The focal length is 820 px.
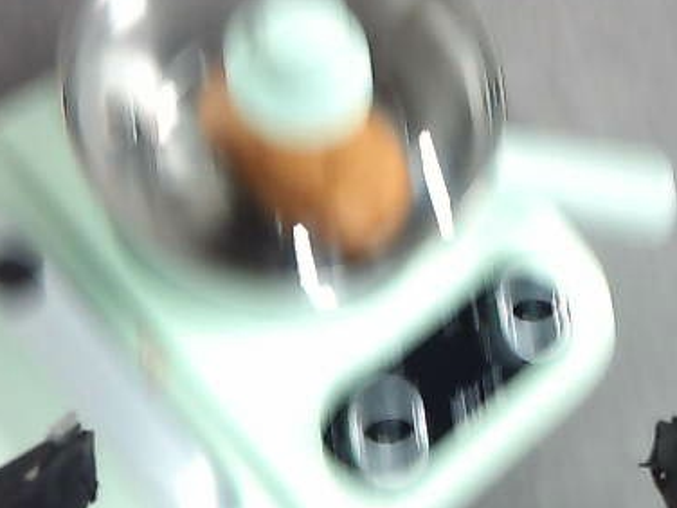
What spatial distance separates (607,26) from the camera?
489 millimetres

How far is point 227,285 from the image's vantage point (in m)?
0.277

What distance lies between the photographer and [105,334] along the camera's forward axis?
0.937 feet

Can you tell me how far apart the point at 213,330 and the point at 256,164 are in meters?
0.089

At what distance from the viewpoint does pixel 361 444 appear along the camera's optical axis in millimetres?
335

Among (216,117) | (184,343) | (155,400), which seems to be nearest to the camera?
(155,400)

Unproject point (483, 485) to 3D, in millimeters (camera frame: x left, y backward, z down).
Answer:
(-73, -408, 116)

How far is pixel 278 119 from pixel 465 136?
0.242 feet

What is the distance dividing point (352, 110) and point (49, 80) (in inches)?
8.82

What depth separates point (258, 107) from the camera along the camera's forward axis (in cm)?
27.0

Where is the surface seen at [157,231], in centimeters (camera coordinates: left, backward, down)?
(6.0, -27.7, -0.8)

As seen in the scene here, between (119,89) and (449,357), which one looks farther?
(449,357)

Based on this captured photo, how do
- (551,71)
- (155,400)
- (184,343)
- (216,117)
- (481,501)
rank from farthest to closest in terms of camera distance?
1. (551,71)
2. (481,501)
3. (184,343)
4. (216,117)
5. (155,400)

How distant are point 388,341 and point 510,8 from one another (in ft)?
0.773

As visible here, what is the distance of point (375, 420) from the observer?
0.343 metres

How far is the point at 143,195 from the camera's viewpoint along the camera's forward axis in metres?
0.283

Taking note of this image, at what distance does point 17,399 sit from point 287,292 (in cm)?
11.3

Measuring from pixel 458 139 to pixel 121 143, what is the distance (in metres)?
0.120

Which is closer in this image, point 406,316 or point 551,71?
point 406,316

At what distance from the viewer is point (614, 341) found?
0.437m

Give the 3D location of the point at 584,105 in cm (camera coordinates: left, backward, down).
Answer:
(-14.4, -47.3, -8.7)

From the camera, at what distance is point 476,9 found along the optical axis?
480mm

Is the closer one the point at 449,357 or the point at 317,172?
the point at 317,172
